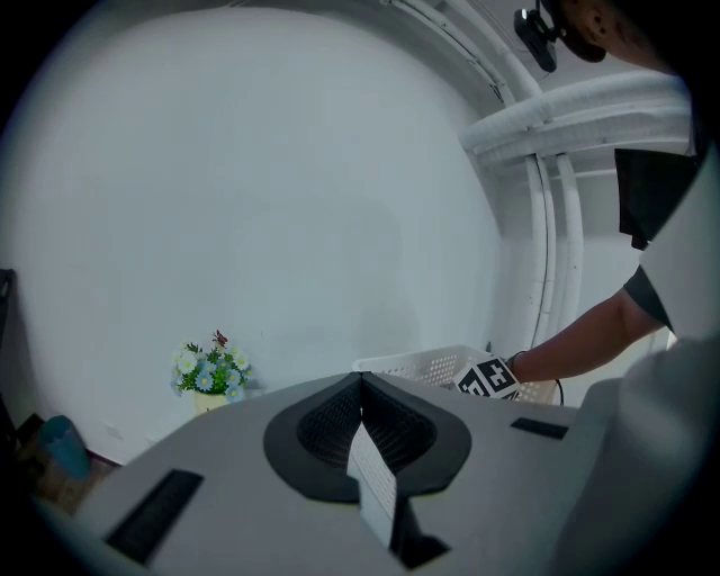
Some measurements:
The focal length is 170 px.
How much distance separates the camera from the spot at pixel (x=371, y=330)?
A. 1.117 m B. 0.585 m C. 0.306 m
B
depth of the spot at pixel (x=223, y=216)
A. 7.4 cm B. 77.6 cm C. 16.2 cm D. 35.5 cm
D
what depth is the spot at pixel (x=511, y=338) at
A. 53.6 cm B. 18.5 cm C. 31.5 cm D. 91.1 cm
D
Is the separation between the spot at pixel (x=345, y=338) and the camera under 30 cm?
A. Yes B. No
B
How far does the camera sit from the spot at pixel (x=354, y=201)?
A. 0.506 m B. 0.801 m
A
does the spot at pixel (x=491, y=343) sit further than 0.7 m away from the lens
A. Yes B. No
A
